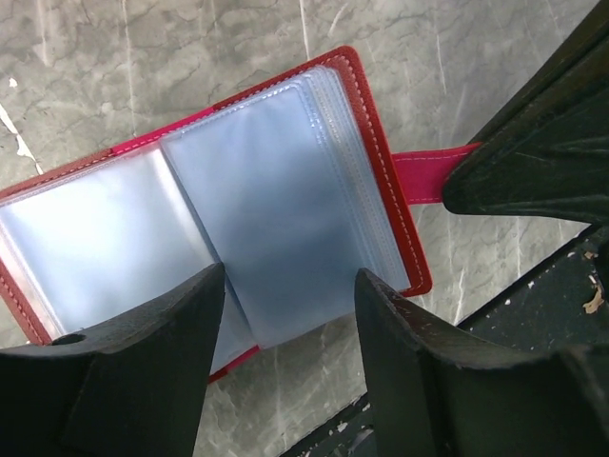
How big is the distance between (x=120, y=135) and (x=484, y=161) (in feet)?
0.44

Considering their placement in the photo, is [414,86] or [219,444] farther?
[414,86]

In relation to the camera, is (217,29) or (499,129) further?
(217,29)

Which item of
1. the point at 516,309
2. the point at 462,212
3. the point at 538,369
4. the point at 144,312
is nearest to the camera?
the point at 538,369

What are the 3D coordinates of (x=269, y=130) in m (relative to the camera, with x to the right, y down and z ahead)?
(-0.012, -0.037, 0.136)

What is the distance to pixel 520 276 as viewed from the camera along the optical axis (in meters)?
0.22

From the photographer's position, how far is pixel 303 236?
0.477 ft

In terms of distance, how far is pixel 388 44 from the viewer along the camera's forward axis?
0.614 ft

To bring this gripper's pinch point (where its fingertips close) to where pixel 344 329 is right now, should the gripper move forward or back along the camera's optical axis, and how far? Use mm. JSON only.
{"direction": "forward", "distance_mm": 37}

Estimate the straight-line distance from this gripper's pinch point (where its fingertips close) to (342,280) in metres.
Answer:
0.02

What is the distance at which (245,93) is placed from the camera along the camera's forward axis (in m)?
0.14

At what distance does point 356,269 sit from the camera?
14.9 centimetres

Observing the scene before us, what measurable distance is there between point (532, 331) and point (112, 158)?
24.8 centimetres

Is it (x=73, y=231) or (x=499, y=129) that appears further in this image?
(x=73, y=231)

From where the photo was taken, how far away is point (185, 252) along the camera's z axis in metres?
0.15

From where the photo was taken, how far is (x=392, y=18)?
0.19 meters

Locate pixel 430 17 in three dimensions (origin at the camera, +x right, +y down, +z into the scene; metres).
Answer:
(0.067, -0.113, 0.195)

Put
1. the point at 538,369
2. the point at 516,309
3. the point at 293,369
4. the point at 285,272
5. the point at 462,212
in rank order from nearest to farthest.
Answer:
the point at 538,369
the point at 462,212
the point at 285,272
the point at 293,369
the point at 516,309

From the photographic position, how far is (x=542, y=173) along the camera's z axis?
0.11 m

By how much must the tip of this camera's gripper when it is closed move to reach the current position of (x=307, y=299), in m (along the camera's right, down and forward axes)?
(0.008, 0.010, 0.003)

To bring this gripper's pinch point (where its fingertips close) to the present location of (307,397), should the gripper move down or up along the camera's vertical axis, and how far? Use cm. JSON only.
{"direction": "down", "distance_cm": 6.4}

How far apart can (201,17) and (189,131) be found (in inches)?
2.20

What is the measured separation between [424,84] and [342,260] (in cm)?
11.2

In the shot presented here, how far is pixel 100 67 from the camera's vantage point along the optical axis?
14.5 centimetres

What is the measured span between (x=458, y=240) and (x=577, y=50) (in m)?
0.13

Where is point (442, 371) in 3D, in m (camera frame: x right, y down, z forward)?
(0.021, 0.022, 0.057)
